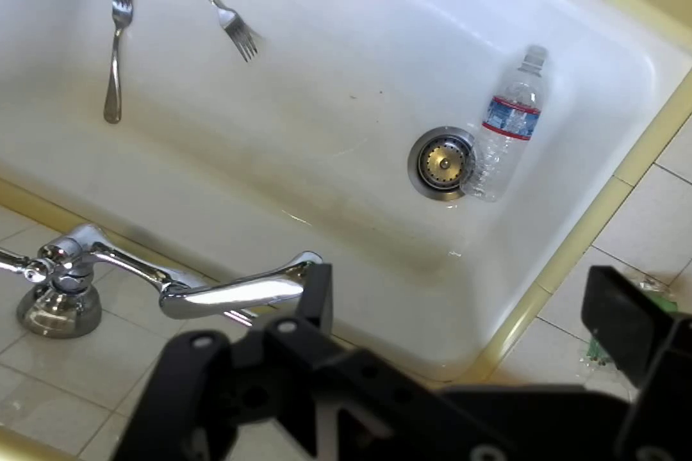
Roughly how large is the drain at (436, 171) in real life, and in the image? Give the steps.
Physical span ≈ 11.0 cm
Opposite edges: (431, 198), (445, 126)
Span in pixels = √((445 - 431)² + (198 - 126)²) = 73 px
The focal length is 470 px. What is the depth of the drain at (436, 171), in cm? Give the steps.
Depth = focal length × physical span / span in pixels = 470 × 11.0 / 73 = 70.8 cm
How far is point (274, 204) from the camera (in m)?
0.751
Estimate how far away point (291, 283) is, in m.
0.366
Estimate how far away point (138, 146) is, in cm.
71.9
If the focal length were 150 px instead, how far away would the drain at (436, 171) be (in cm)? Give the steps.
Depth = focal length × physical span / span in pixels = 150 × 11.0 / 73 = 22.6 cm
